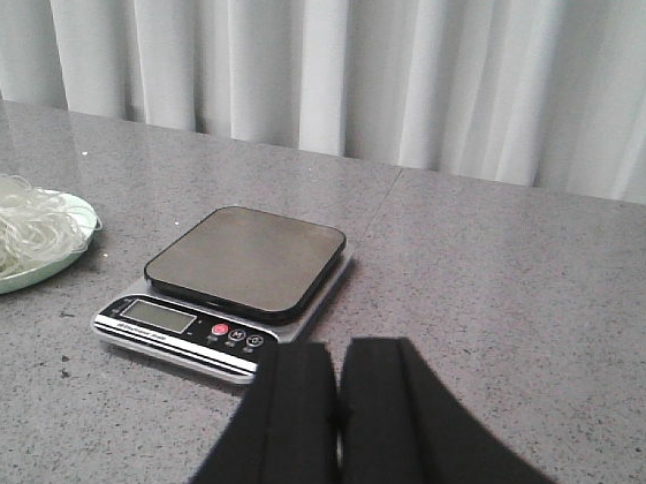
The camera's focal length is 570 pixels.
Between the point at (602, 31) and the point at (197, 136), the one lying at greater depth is the point at (197, 136).
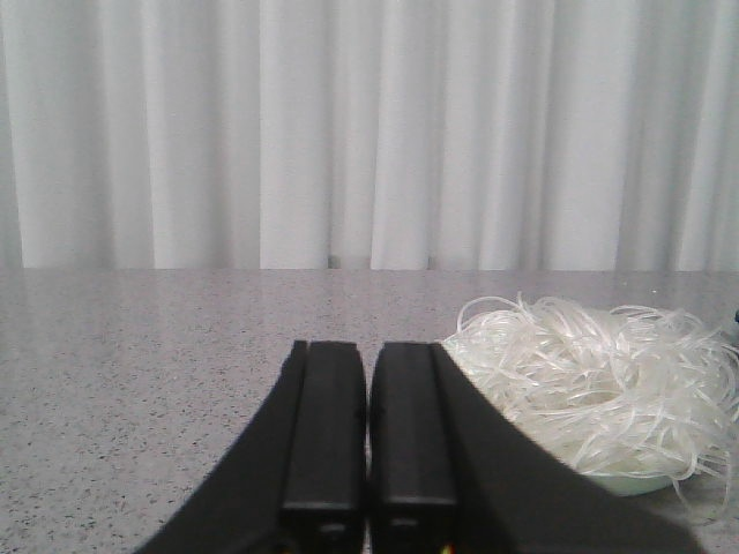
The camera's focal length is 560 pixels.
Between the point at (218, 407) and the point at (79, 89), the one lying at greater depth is the point at (79, 89).
